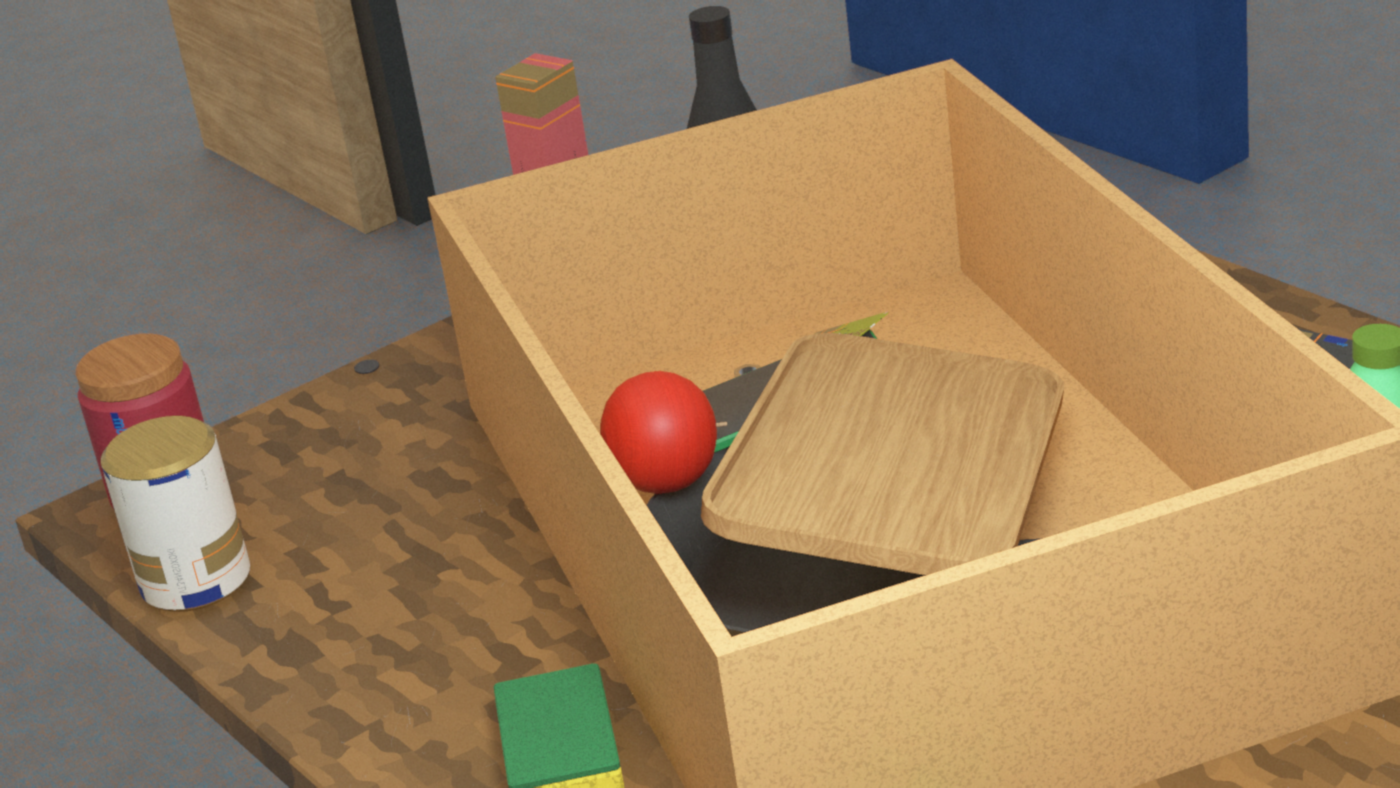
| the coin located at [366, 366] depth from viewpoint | 183 cm |
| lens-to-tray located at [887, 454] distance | 145 cm |
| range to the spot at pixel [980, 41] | 391 cm |
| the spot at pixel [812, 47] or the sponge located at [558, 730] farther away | The spot at pixel [812, 47] |
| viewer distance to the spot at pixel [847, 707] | 122 cm |
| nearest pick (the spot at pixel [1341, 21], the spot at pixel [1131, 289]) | The spot at pixel [1131, 289] |
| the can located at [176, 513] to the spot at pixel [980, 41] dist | 258 cm |
